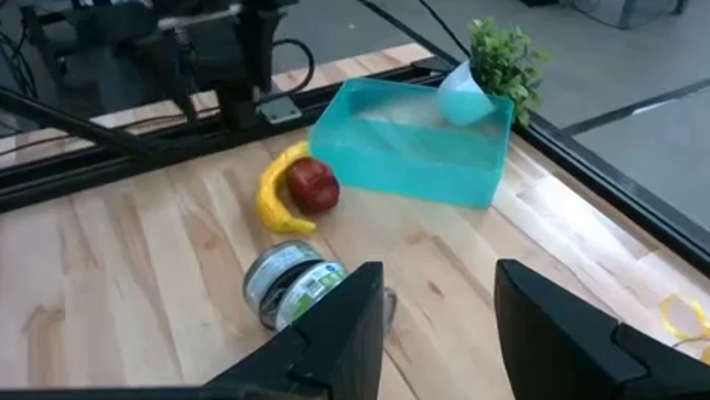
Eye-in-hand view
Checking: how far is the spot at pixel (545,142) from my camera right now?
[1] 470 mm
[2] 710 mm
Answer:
[2] 710 mm
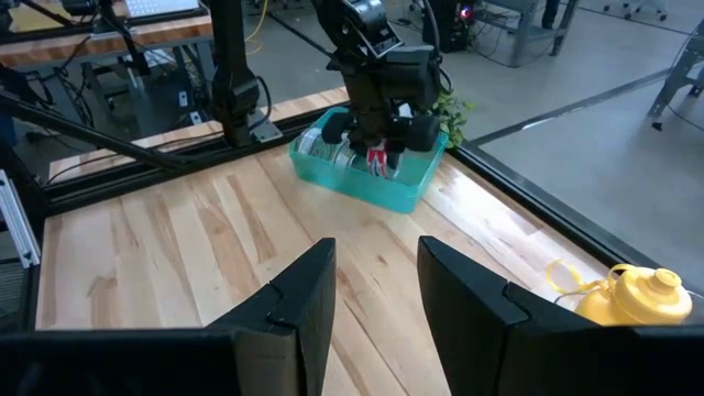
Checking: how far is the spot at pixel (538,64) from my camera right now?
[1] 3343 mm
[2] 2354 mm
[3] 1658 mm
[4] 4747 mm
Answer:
[1] 3343 mm
